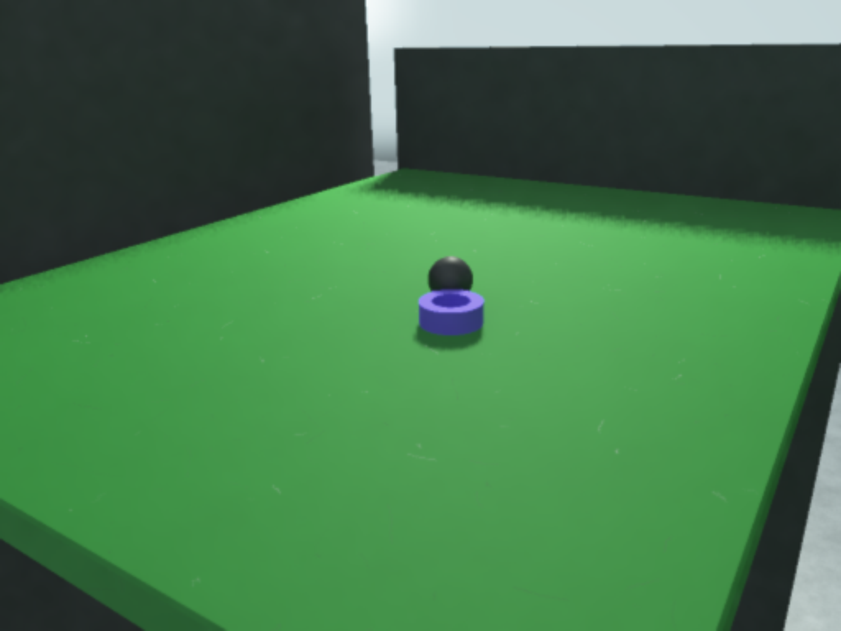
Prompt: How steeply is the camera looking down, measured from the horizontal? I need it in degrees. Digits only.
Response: 22

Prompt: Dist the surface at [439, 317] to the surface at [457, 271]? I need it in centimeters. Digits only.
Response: 6

